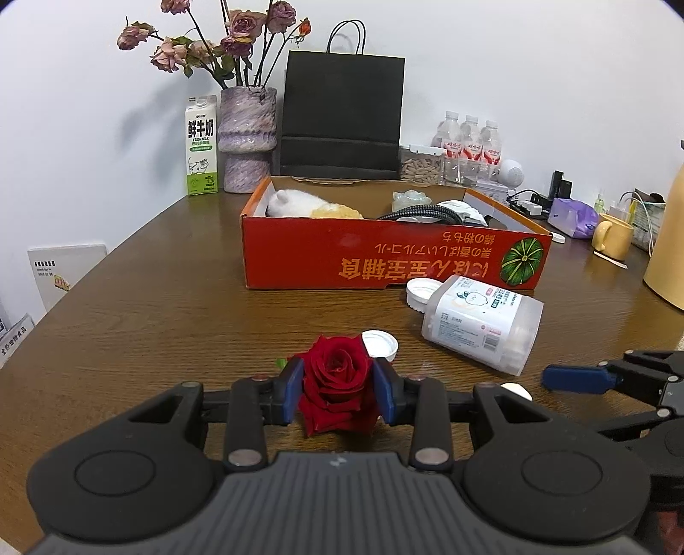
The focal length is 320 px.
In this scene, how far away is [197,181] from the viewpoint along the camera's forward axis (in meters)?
0.656

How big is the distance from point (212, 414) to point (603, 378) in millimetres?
225

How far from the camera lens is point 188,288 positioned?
0.972 ft

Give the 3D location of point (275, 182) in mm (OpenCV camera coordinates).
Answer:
(-96, -156, 463)

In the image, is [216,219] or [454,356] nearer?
[454,356]

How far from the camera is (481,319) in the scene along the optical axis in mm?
202

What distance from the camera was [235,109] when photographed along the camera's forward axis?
1.881ft

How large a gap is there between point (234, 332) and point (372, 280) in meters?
0.136

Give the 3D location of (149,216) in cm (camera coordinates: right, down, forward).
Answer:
(-54.0, -19.5, 77.9)

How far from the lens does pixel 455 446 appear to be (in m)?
0.154

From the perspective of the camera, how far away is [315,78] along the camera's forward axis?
1.884 ft

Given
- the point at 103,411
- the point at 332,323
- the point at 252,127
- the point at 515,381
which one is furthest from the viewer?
the point at 252,127

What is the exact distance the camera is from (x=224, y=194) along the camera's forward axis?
0.669 metres

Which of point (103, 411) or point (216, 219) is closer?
point (103, 411)

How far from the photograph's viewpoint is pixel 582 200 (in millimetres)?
846

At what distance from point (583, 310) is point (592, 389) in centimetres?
18.9

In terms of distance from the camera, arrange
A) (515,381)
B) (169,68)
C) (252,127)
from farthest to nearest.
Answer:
1. (252,127)
2. (169,68)
3. (515,381)

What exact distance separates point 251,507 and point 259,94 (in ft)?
2.296

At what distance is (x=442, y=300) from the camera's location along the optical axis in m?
0.223

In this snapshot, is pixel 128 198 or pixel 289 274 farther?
pixel 128 198

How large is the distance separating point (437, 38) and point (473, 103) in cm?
20.5

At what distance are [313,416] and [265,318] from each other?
0.127 meters

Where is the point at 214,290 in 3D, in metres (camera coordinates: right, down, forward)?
(-0.121, 0.005, 0.295)
